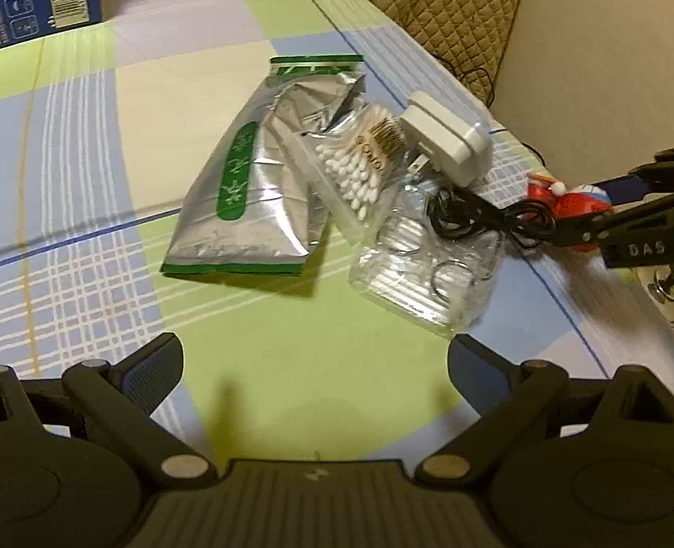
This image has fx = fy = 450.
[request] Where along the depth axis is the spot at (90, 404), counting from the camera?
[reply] 7.6 centimetres.
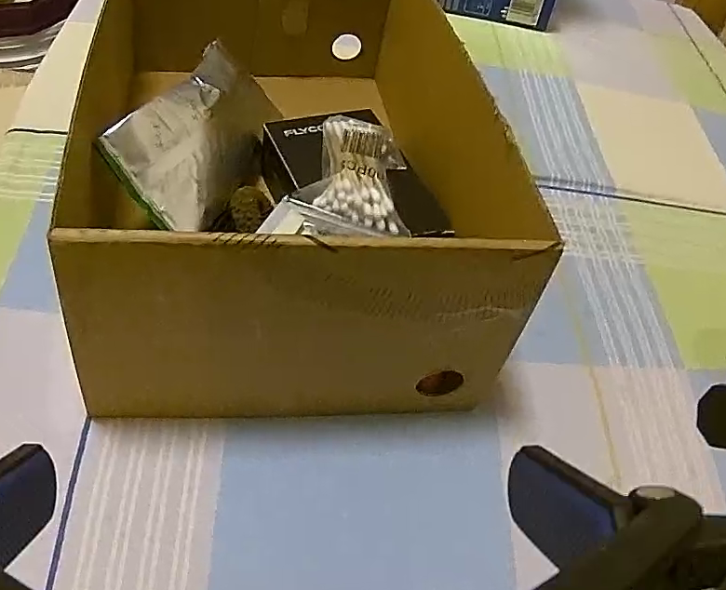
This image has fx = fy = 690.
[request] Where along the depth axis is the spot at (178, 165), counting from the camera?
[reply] 38.0 centimetres.
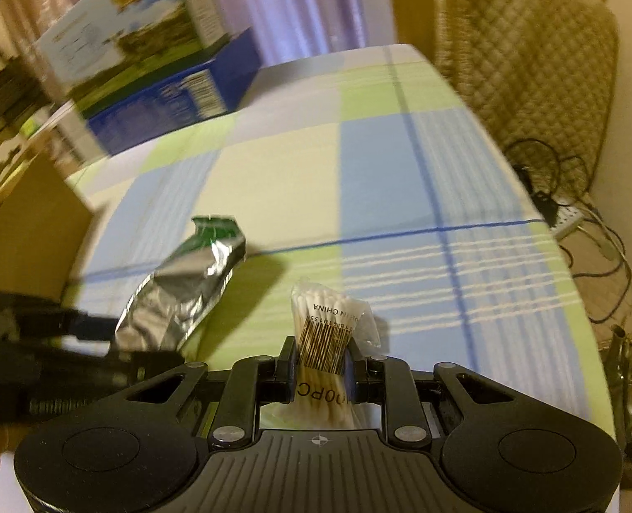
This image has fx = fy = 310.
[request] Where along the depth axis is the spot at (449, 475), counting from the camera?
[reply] 4.1 centimetres.
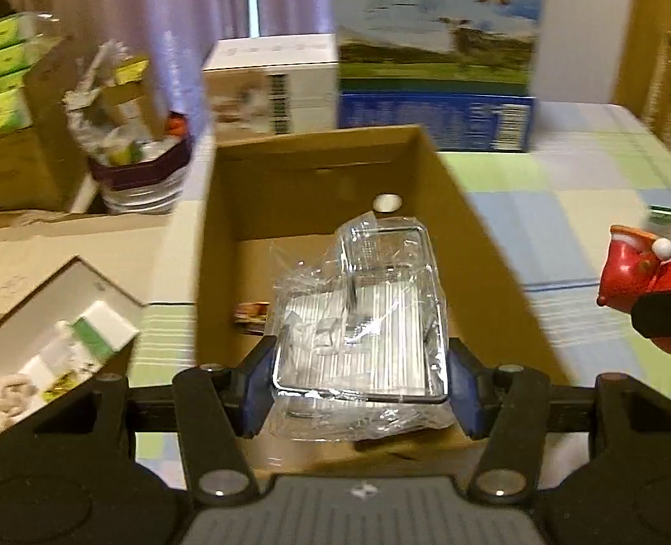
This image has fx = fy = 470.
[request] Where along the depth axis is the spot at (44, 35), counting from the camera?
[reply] 108.0 centimetres.
